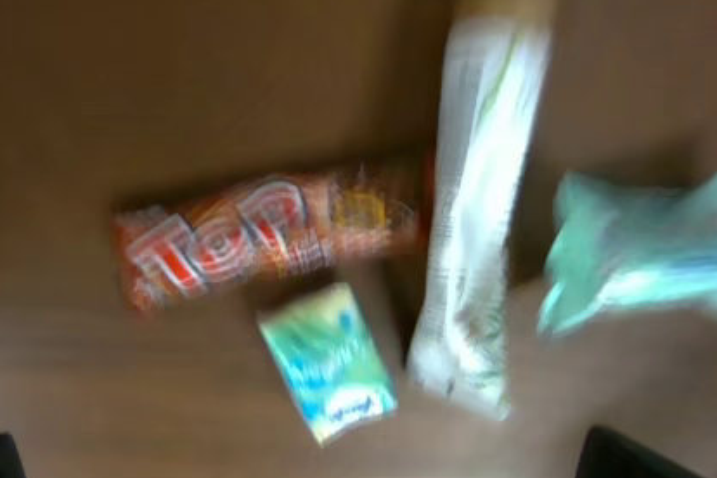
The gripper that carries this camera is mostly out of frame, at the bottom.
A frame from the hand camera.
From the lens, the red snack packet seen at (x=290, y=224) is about 29.1 cm away.
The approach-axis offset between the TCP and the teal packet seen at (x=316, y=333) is 17.9 cm.
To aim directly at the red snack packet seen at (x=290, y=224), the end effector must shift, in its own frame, down.
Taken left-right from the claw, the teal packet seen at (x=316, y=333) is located 0.6 cm right.
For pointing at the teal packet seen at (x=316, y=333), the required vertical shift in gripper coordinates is down.
